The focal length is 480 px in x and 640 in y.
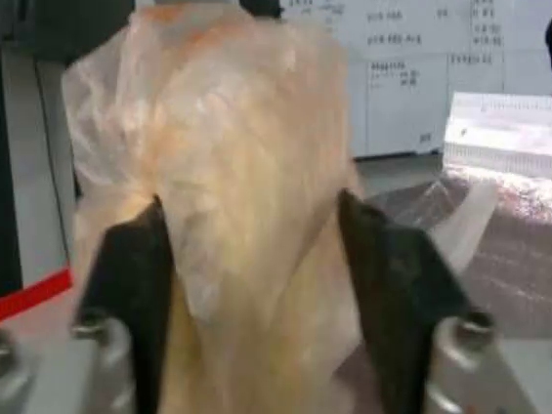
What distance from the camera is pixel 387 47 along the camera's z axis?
9.104 ft

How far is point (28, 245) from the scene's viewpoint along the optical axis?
1.101 m

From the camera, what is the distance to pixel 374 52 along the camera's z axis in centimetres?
276.9

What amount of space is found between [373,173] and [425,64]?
53.6 cm

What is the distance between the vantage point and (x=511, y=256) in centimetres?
27.0

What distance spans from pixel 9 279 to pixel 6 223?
0.241 ft

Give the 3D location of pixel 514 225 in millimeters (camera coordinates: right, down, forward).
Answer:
(127, 8, 270)

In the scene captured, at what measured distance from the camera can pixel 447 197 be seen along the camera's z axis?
0.966ft

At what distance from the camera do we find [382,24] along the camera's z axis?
2756 mm

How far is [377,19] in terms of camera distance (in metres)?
2.747

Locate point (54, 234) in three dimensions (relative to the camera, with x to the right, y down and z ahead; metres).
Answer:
(-0.614, 0.058, 1.256)

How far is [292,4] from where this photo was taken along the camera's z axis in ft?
8.814

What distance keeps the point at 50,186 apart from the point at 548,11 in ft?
9.184

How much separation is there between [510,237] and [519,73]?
2963mm

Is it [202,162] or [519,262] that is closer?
[202,162]
